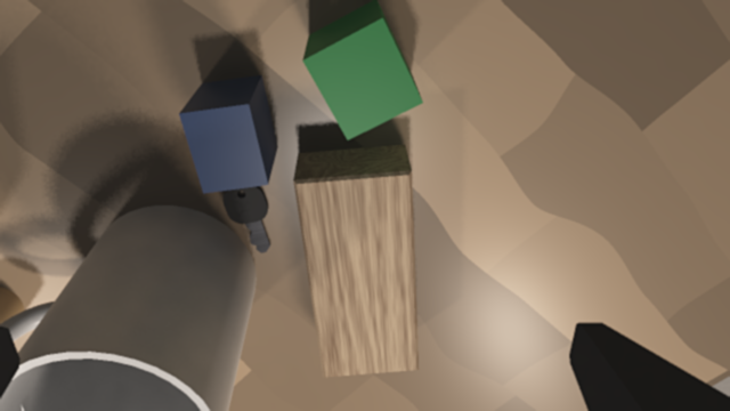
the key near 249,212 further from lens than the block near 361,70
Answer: Yep
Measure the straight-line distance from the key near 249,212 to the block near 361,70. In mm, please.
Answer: 102 millimeters
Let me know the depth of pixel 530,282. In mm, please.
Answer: 296 millimeters
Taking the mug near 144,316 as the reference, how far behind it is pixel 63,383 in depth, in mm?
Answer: 40 millimeters
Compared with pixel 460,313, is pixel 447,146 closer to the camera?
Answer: Yep
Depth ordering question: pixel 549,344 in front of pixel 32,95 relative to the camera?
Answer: Nope
